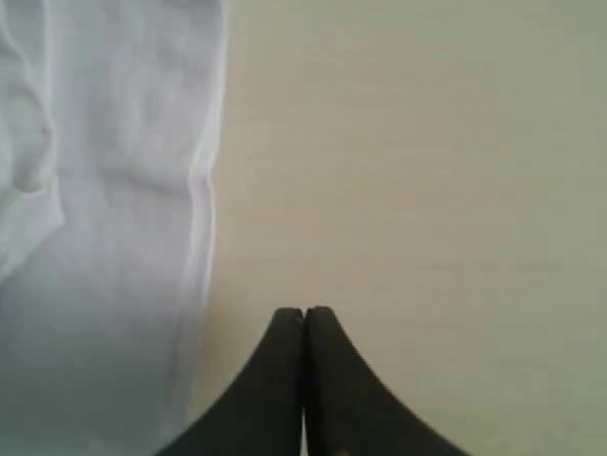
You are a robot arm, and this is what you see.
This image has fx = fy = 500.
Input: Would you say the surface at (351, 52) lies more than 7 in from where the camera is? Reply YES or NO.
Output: NO
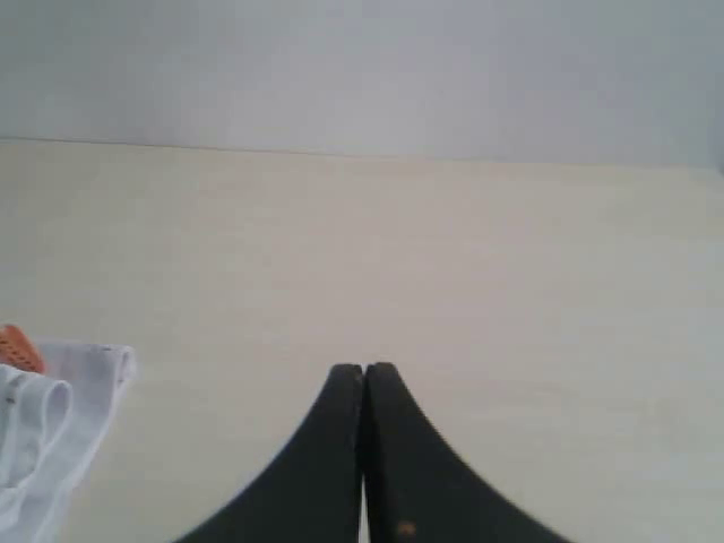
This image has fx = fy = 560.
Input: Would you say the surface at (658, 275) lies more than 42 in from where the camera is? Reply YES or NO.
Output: NO
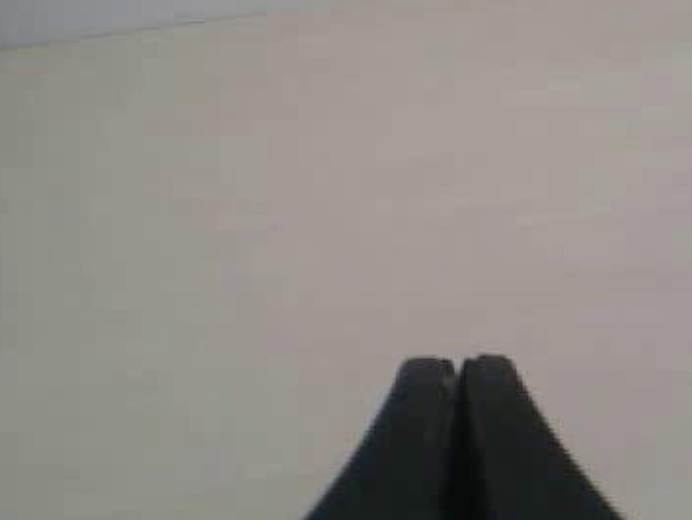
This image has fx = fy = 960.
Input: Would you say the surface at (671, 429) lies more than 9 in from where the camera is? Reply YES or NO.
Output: YES
